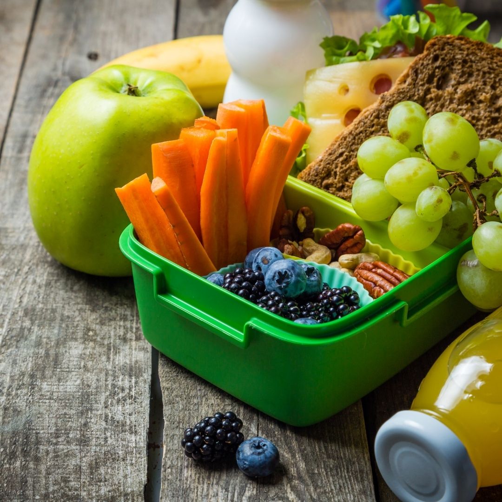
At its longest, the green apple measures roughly 10.0 centimeters.
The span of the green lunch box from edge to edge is 10.4 centimeters.
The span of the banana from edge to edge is 3.0 centimeters.
